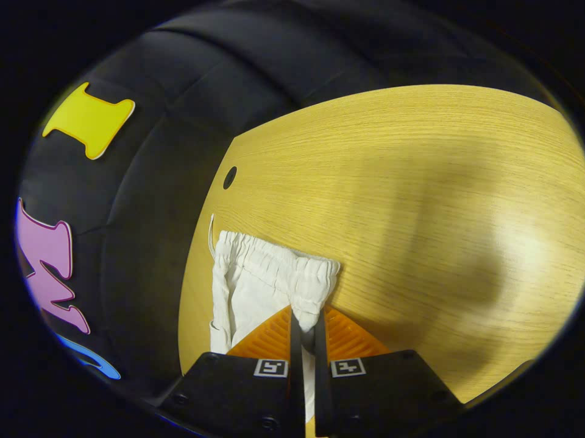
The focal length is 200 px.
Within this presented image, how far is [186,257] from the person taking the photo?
475 mm

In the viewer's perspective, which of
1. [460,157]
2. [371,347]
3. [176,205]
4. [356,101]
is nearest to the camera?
[371,347]

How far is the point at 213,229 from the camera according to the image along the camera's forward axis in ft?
1.197

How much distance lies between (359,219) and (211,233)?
0.995 ft

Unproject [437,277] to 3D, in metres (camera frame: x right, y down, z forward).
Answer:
(0.088, 0.041, 0.091)

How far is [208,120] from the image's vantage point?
1.432ft

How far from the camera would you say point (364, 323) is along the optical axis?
0.114 m

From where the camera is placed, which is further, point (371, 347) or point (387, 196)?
point (387, 196)

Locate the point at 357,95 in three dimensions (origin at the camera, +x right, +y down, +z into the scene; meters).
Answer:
(0.081, -0.181, 0.194)

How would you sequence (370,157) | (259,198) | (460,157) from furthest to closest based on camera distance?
(259,198) → (370,157) → (460,157)

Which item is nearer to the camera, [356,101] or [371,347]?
[371,347]

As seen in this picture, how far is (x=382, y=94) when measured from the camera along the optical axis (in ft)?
0.536

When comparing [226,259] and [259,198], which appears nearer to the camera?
[226,259]

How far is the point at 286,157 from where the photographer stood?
257 millimetres

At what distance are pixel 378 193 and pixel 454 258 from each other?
0.079 metres

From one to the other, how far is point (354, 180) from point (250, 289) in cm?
15.2

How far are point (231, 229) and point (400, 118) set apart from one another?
0.929ft

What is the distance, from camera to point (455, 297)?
7.7 centimetres

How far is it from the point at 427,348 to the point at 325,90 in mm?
619

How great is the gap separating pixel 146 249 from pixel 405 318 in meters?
0.519

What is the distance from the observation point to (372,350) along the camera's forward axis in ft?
0.227

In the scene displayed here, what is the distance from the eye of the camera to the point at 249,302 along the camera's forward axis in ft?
0.576

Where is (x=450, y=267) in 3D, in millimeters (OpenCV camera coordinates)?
(95, 33, 87)
